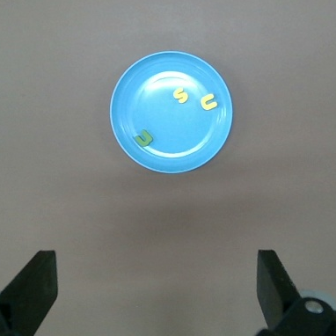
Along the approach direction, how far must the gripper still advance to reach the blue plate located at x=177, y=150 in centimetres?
41.2
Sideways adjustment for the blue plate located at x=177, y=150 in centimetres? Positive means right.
0.6
